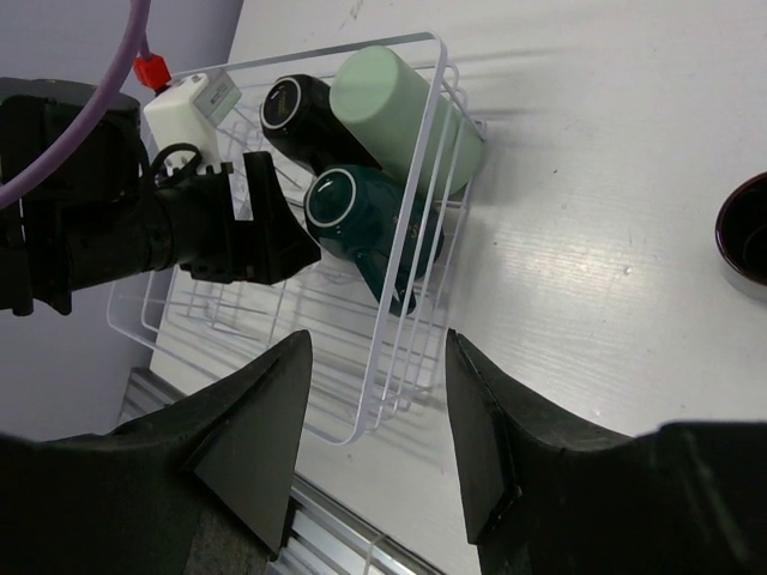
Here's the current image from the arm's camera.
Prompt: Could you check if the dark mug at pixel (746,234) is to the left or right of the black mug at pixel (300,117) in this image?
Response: Right

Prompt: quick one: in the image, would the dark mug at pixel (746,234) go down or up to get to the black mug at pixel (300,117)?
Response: Up

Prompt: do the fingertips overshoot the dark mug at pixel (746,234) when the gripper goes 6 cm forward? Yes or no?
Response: No

